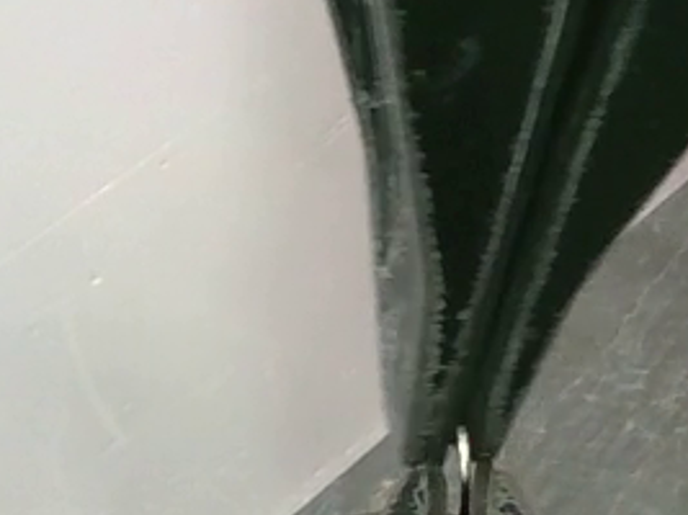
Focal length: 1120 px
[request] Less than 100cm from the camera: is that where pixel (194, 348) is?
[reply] yes
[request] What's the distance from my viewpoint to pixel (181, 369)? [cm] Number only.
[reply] 68.9
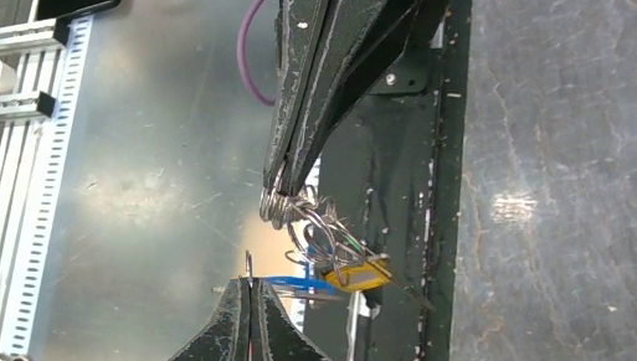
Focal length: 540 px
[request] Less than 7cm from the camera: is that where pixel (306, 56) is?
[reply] no
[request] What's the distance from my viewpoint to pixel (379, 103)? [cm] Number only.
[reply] 57.2
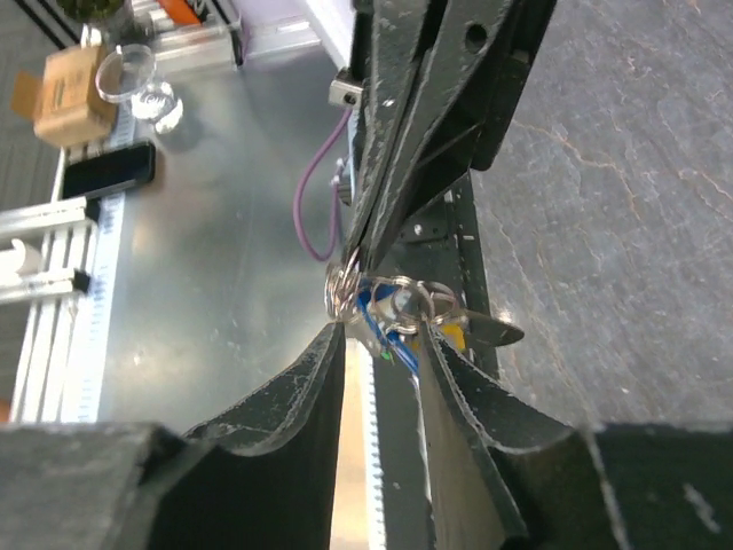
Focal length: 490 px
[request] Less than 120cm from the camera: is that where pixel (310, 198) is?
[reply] yes
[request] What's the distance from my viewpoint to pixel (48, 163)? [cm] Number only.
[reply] 191.3
